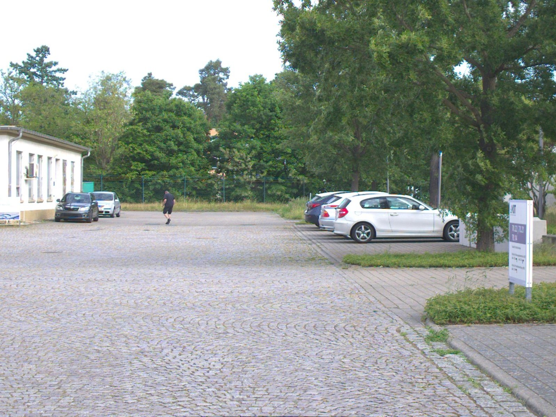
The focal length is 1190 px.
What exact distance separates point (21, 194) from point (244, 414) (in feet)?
143

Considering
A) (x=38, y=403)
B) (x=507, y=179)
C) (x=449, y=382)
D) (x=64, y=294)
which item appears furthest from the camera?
(x=507, y=179)

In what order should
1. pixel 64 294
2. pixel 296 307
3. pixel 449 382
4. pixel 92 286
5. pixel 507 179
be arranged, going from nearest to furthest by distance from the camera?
pixel 449 382, pixel 296 307, pixel 64 294, pixel 92 286, pixel 507 179

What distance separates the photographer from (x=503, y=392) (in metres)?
8.95

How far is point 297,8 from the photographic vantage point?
960 inches

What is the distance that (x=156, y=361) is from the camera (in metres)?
10.6

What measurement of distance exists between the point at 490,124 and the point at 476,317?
11837 millimetres

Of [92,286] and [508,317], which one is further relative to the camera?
[92,286]

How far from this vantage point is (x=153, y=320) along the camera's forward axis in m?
13.7

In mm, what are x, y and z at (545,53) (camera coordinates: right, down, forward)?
(5603, -3226, 25006)

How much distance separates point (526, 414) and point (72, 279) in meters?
12.9

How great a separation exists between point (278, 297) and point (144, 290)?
226 centimetres

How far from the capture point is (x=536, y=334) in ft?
40.2

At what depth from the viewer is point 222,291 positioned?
17788 mm

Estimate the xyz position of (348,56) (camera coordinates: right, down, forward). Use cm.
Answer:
(154, -331, 2613)

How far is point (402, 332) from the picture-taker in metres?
12.6

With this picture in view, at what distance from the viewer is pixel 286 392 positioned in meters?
8.99

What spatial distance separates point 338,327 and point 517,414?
16.2 feet

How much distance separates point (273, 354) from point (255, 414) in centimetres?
294

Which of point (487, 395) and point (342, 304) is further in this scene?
point (342, 304)

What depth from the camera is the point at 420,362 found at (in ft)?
34.5

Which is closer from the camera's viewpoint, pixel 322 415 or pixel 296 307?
pixel 322 415

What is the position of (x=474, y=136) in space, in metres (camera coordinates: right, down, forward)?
(4.01, -1.47, 24.38)
